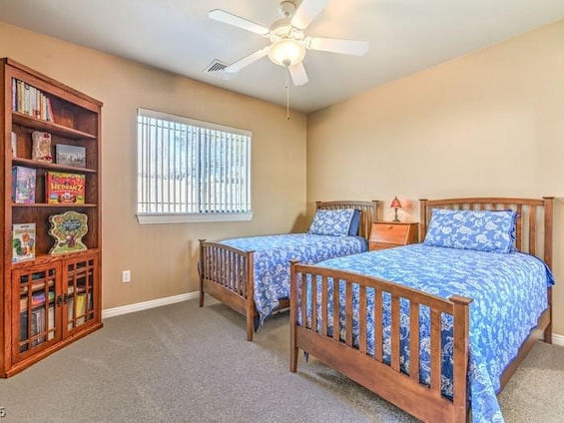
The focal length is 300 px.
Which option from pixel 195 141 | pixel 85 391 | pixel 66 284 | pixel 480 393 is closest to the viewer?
pixel 480 393

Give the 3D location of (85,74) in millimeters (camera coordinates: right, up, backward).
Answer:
(-1929, 1345, -2831)

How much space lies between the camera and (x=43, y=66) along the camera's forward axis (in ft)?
8.51

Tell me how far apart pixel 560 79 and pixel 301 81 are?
2.18m

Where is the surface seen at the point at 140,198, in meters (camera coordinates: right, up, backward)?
(-1.56, 0.15, -3.20)

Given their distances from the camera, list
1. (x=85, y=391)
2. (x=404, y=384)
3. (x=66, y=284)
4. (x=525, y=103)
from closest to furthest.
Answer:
(x=404, y=384), (x=85, y=391), (x=66, y=284), (x=525, y=103)

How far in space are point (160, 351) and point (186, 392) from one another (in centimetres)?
61

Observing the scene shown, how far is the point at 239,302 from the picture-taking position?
2.71 metres

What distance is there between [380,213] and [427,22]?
7.03 ft

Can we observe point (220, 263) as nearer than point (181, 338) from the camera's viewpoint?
No

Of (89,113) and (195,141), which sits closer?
(89,113)

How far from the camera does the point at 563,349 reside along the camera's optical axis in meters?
2.52

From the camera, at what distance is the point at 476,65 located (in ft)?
10.1

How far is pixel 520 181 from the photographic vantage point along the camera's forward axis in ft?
9.28

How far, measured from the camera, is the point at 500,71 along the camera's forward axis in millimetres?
2935

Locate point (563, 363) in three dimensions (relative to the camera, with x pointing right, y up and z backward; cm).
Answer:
(207, -112, -228)

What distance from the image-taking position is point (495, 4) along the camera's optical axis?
2.33 metres

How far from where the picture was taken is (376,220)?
396cm

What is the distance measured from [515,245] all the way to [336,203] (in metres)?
2.14

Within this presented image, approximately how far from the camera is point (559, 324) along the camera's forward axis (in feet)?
8.62

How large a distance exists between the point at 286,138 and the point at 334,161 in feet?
2.73

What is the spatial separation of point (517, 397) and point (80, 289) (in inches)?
129

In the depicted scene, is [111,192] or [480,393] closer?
[480,393]
